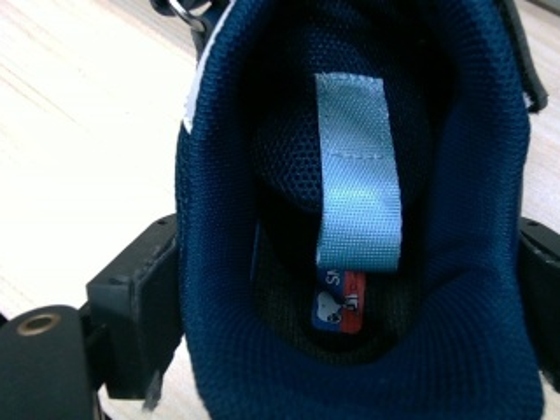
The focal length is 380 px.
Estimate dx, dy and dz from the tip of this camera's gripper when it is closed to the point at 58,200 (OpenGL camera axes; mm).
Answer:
(-114, 11, -63)

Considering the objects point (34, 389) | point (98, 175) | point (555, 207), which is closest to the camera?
point (34, 389)

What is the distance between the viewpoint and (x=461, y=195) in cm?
6.8

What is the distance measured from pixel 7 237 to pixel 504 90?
19.4 cm

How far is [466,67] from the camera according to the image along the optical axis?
0.062 meters

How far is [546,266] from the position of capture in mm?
69

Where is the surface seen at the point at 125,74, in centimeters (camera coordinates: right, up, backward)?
(-7.3, 6.4, -18.5)

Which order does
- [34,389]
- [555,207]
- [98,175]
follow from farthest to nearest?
[98,175], [555,207], [34,389]

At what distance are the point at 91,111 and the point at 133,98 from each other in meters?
0.020

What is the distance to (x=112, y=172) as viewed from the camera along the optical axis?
0.174 metres

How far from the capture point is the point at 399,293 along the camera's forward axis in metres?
0.079

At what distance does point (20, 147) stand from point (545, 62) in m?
0.240

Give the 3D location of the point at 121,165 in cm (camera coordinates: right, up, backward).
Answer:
(-7.0, 2.0, -17.4)

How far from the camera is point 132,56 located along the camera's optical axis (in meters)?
0.187

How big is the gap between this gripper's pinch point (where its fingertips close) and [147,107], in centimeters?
11.6

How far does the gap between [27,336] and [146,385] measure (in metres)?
0.021

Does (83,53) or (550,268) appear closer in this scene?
(550,268)

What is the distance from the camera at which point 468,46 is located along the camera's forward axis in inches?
2.38

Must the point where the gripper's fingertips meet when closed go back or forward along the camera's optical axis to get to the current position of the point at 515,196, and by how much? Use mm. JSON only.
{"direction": "back", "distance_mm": 49}

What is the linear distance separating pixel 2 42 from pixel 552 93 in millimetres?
261

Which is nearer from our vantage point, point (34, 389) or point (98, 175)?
point (34, 389)

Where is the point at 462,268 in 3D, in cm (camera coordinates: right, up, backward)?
(3.3, -1.1, -6.6)

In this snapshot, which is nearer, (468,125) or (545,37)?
(468,125)

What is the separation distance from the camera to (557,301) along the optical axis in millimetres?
66

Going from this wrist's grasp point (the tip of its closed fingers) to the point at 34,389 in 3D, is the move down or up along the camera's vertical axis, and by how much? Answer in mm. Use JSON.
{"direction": "down", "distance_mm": 17}

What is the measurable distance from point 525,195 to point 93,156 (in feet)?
0.611

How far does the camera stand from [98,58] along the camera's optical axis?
0.621ft
